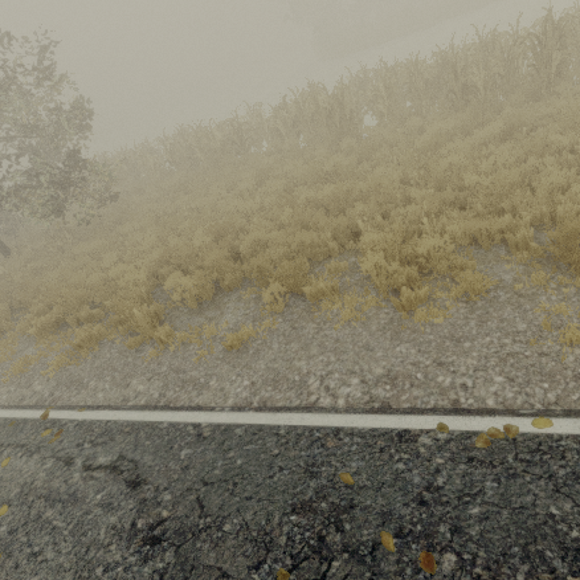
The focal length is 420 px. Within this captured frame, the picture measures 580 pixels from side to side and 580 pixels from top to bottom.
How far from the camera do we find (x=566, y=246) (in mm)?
5598

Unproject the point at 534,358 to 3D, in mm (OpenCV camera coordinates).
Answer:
(2494, 686, 4394)

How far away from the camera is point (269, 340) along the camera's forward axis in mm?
6266

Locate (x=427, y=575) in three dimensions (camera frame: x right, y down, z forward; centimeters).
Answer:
(94, 196, 301)

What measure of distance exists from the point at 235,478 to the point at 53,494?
236 centimetres

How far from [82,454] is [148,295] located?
402 centimetres

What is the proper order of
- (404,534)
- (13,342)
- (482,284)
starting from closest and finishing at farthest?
(404,534) → (482,284) → (13,342)

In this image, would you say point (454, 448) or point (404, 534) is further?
point (454, 448)

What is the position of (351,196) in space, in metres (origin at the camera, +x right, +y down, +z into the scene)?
(1.38, -2.12, 9.48)

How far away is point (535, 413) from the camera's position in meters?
3.79

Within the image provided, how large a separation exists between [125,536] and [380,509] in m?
2.47

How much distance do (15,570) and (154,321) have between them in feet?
13.3

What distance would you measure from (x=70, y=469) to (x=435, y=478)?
426 centimetres

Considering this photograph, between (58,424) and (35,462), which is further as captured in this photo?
(58,424)

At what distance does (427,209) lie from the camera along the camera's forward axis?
23.5 feet

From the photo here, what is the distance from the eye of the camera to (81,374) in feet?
24.5

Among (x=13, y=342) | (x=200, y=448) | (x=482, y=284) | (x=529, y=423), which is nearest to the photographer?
(x=529, y=423)

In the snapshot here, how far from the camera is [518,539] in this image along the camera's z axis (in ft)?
9.84

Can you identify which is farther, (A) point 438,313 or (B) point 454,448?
(A) point 438,313

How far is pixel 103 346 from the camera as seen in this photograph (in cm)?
801
